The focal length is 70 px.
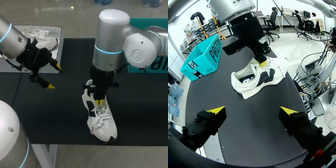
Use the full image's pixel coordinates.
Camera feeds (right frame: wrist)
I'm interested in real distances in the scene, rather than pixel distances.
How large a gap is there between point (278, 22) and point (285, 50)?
165.9 centimetres

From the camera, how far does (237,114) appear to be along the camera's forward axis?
0.287m

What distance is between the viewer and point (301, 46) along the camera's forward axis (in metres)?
1.602

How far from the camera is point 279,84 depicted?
1.072ft

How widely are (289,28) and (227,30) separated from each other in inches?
115.84

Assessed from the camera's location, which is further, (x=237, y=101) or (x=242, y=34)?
(x=237, y=101)

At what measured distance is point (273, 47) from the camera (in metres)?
1.720

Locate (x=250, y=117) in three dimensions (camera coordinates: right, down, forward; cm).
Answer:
(-0.5, 13.3, 27.4)

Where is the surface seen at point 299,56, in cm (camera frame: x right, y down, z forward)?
(114.1, -63.9, 140.4)

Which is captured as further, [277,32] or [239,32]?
[277,32]

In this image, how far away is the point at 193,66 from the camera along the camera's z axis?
366 millimetres

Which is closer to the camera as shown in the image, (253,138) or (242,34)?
(242,34)

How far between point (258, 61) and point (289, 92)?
0.629 feet

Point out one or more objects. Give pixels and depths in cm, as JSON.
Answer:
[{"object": "teal shoebox", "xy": [204, 58], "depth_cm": 35.1}]

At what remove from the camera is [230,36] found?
79.4cm

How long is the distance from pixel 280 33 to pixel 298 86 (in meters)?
2.361

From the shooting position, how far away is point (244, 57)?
0.473 meters

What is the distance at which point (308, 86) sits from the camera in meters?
0.827
